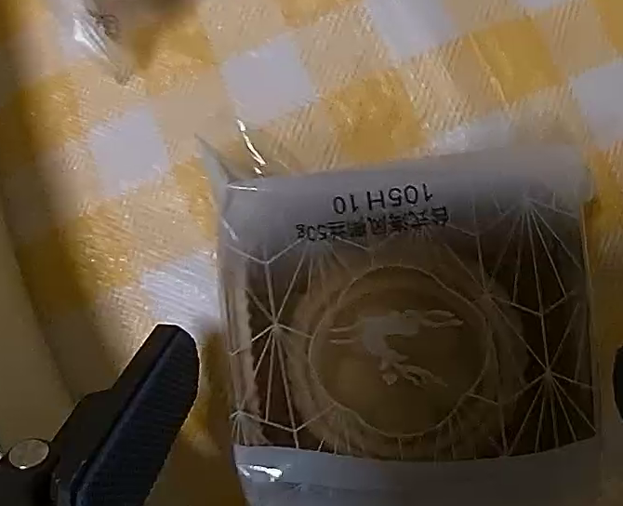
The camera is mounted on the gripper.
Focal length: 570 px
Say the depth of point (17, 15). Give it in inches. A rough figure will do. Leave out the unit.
5

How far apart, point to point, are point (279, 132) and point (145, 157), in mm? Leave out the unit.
30

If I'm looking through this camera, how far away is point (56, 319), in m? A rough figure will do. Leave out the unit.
0.12

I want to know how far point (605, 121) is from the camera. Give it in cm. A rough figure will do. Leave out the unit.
11

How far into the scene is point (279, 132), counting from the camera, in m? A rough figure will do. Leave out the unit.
0.12

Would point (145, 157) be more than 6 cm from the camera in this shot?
yep

